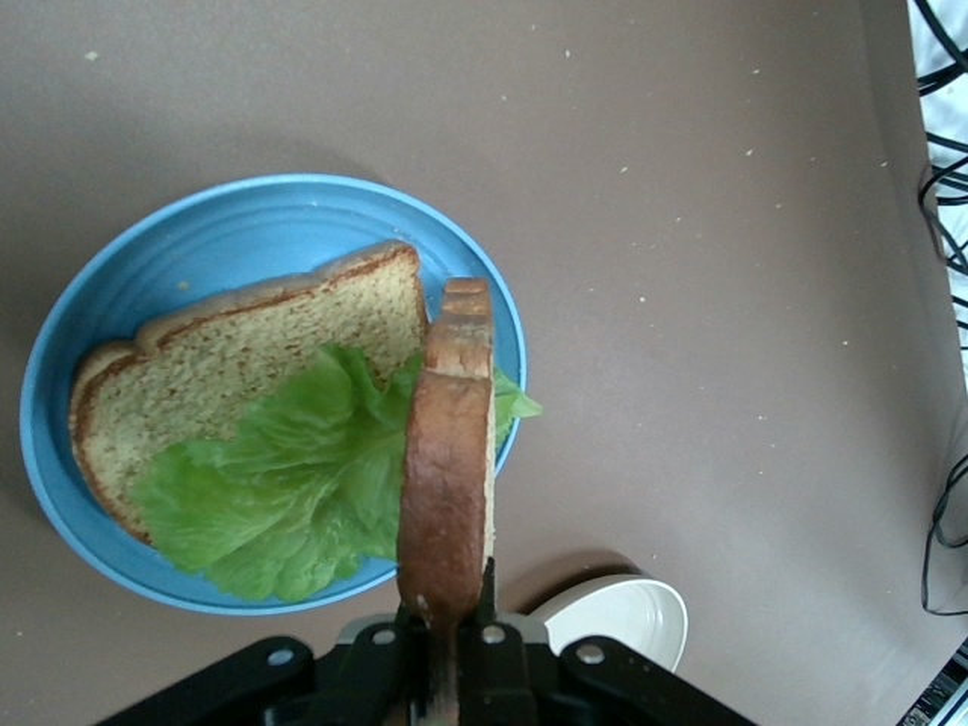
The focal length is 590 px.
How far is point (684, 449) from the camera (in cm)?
41.7
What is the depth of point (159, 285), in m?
0.211
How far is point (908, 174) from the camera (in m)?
0.417
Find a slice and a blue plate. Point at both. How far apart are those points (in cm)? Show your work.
Slice: pixel (167, 386), depth ≈ 21.3 cm
Blue plate: pixel (250, 230), depth ≈ 21.7 cm
Offset in the image plane ≈ 6.5 cm
Depth offset = 21.7 − 21.3 = 0.4 cm
Straight-line distance = √(offset in the image plane² + depth offset²) = √(6.5² + 0.4²) = 6.5 cm
